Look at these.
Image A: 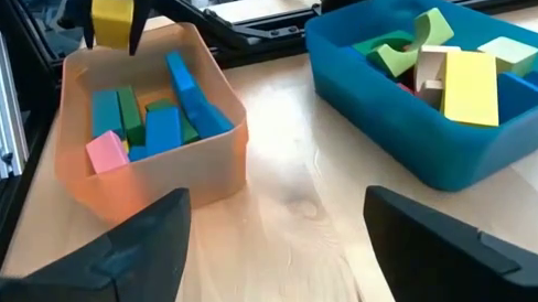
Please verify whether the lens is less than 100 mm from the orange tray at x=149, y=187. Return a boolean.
False
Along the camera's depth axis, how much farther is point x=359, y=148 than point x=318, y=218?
It's 47 mm deeper.
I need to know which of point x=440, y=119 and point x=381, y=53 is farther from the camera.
Farther: point x=381, y=53
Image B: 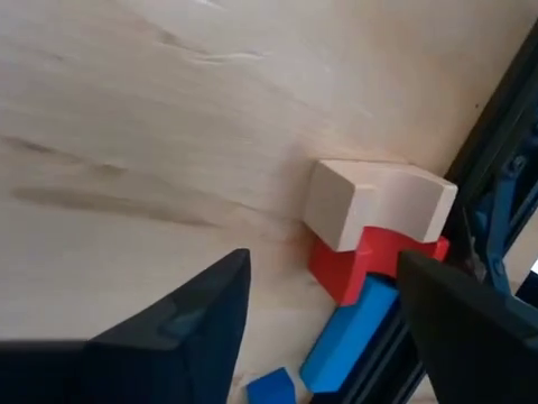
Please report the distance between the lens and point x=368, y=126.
Approximately 162 mm.
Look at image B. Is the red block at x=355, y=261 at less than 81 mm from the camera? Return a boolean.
False
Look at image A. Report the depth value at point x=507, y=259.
Point x=507, y=259 sits about 67 mm away.
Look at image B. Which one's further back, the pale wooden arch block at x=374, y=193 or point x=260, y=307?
Point x=260, y=307 is more distant.
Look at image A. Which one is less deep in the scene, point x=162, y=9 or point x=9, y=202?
I'd say point x=9, y=202.
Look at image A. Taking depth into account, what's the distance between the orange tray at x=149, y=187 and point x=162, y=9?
It's about 210 mm.
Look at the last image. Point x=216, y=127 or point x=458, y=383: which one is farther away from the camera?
That's point x=216, y=127.
